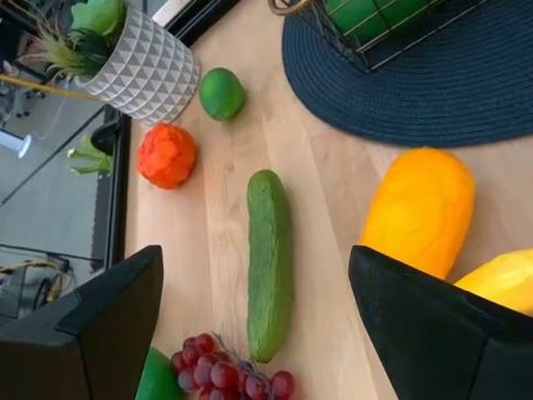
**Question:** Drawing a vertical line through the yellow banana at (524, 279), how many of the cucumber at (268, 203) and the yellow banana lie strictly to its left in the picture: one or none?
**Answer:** one

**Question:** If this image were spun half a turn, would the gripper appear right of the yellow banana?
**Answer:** yes

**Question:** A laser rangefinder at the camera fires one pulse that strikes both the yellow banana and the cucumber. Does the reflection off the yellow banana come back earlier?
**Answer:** yes

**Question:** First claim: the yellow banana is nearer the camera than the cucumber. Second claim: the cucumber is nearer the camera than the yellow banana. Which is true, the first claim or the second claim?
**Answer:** the first claim

